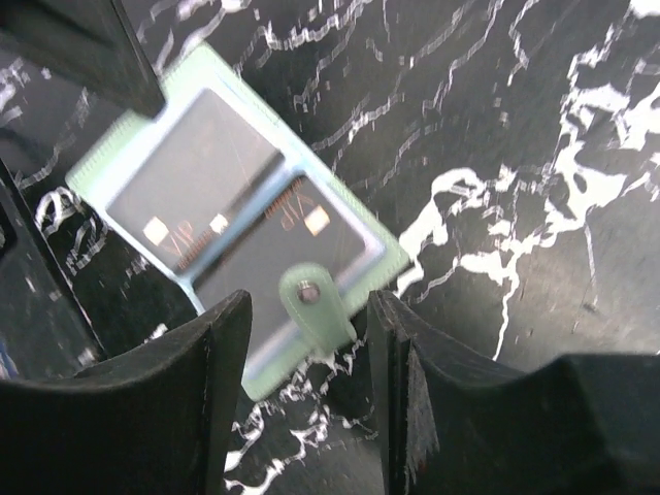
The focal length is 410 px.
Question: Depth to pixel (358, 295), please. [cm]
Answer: 18.5 centimeters.

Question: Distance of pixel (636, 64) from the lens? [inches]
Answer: 6.4 inches.

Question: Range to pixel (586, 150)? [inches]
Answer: 6.5 inches.

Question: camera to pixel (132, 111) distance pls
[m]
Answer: 0.205 meters.

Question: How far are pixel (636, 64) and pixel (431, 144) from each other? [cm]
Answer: 8.6 centimeters.

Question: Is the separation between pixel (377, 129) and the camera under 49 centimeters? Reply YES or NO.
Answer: YES.

